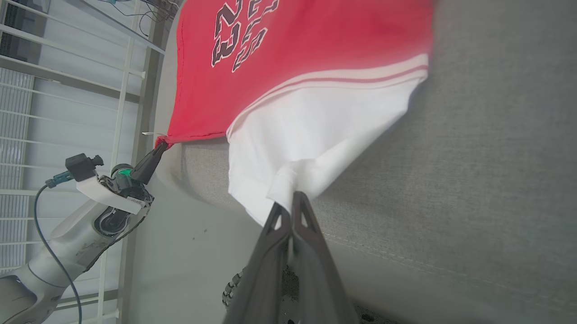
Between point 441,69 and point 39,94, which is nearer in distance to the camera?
point 441,69

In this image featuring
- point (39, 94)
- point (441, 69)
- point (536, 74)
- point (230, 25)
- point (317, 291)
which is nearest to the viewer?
point (317, 291)

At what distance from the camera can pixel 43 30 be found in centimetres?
122.8

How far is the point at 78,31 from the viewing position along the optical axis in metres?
1.346

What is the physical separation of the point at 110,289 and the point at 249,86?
7.087 feet

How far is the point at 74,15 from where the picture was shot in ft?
4.302

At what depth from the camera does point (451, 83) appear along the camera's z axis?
111mm

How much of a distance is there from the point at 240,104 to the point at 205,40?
0.588 feet

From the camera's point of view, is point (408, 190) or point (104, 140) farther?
point (104, 140)

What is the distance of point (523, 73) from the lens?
0.092 m

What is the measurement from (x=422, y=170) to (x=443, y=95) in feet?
0.134

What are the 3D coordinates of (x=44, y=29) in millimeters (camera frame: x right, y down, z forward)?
(-1453, -786, 1233)

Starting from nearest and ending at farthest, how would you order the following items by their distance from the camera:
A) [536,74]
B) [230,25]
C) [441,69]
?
[536,74]
[441,69]
[230,25]

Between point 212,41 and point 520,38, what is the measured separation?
32.8 centimetres

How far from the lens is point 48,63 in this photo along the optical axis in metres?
1.276

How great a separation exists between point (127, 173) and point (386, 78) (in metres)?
0.389

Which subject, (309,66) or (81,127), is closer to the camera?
(309,66)

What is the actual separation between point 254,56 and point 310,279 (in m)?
0.213

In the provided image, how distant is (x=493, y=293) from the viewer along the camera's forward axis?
0.340ft

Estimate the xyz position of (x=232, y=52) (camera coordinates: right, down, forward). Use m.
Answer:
(-0.065, -0.129, 0.264)

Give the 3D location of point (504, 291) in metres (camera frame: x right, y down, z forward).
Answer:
(0.103, 0.062, 0.101)

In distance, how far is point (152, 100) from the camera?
1654 millimetres

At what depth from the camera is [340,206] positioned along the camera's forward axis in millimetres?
162
